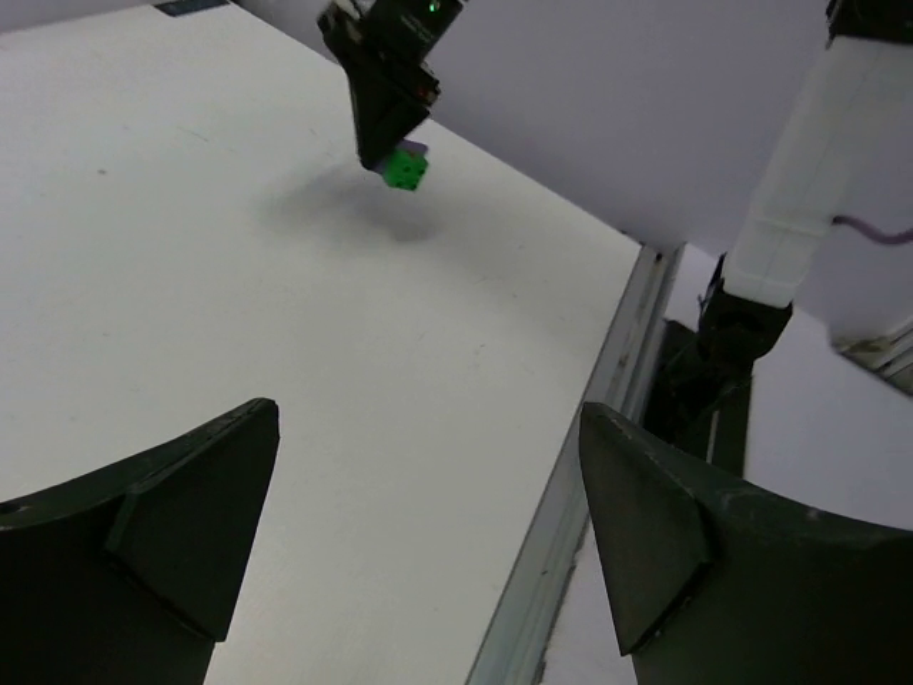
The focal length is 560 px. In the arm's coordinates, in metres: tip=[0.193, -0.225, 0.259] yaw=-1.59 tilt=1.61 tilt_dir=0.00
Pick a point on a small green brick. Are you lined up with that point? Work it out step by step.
Small green brick: at (404, 170)
Going straight down, the gripper lands at: (292, 645)
Gap right in the image ≈ 0.017 m
Gap up in the image ≈ 0.377 m
Image right, in the arm's axes = (cos(yaw), sin(yaw)) = (cos(-1.59), sin(-1.59)) = (-0.019, -1.000)
Image up, in the arm's axes = (-sin(yaw), cos(yaw)) = (1.000, -0.019)
Move = gap right × image right + gap up × image up = 0.017 × (-0.019, -1.000) + 0.377 × (1.000, -0.019) = (0.377, -0.024) m
Target = tip + move = (0.193, -0.225) + (0.377, -0.024) = (0.570, -0.249) m
Length of the move = √(0.377² + (-0.024)²) = 0.378 m
Lined up (within 0.02 m)? 0.378 ≥ 0.02, so no
